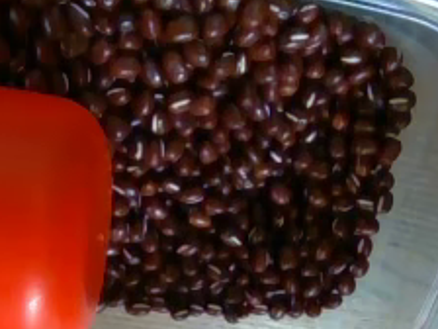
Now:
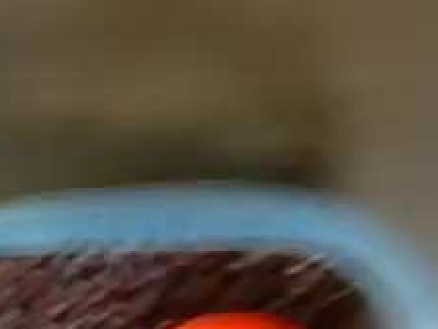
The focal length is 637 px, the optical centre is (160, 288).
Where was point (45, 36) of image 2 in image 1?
out of view
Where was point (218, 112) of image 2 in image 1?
out of view
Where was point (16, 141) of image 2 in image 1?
out of view
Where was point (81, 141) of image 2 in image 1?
out of view
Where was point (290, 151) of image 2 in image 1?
out of view
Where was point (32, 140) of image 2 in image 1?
out of view
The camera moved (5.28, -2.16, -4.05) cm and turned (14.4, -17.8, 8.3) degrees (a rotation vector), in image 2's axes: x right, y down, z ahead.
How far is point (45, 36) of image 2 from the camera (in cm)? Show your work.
In image 1: out of view, so can't triangulate
Depth ~ 22.6 cm
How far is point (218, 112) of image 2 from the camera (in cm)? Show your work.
In image 1: out of view, so can't triangulate
Depth ~ 22.0 cm
